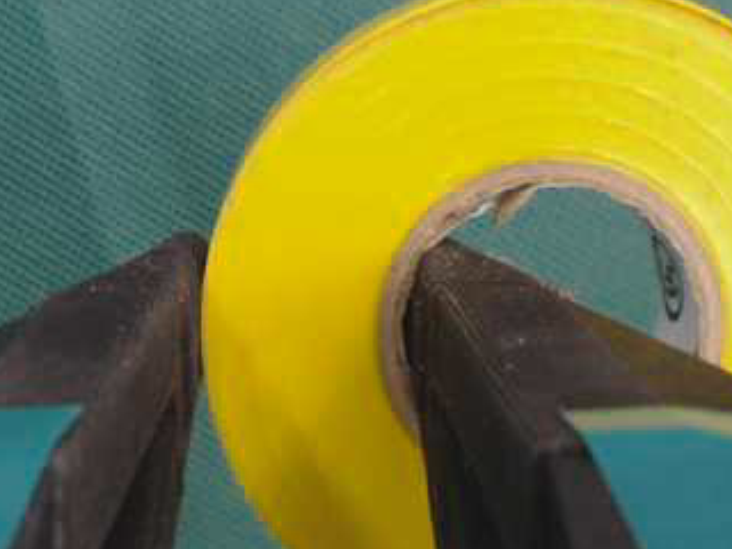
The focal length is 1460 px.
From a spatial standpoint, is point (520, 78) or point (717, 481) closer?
point (717, 481)

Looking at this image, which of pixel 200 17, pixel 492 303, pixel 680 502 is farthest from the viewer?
pixel 200 17

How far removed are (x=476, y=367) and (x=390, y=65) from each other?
38 mm

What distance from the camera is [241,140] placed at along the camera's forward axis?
217mm

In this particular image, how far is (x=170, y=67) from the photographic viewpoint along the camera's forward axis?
21.5 cm

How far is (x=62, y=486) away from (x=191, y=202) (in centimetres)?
12.8

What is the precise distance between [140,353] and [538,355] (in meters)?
0.034

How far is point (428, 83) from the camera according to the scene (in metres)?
0.138

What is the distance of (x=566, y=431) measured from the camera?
95 millimetres

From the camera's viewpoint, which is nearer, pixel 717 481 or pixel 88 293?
pixel 717 481

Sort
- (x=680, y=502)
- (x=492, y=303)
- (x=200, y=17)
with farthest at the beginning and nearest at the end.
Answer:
1. (x=200, y=17)
2. (x=492, y=303)
3. (x=680, y=502)

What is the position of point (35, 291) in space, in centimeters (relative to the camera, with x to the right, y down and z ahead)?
(-4.9, 0.3, 21.5)

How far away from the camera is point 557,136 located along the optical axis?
0.139 meters

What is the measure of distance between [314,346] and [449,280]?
0.017 meters

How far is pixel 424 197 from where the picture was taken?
141mm

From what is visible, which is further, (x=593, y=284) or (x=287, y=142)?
(x=593, y=284)

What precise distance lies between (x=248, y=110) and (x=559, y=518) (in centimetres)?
13.9

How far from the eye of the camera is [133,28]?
8.44 inches

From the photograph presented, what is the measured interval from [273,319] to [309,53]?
0.272 ft

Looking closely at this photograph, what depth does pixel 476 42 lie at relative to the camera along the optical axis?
13.7cm

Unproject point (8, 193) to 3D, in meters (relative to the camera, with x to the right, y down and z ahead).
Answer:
(-0.053, -0.012, 0.214)

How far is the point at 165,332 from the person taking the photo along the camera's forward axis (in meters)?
0.136

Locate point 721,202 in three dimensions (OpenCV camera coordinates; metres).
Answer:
(0.033, -0.007, 0.139)
